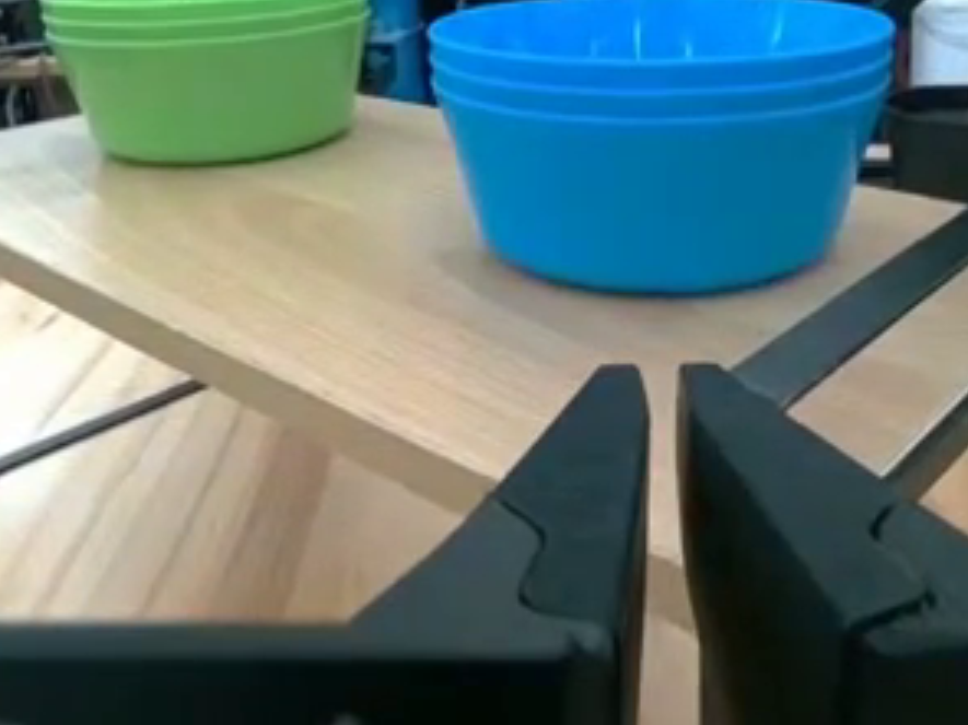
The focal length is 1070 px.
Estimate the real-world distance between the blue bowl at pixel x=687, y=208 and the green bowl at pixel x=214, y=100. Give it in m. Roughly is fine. 0.20 m.
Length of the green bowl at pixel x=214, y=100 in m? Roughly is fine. 0.10 m.
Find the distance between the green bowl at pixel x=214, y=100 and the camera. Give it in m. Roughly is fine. 0.36 m.
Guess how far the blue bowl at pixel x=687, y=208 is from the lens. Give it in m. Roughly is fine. 0.24 m.
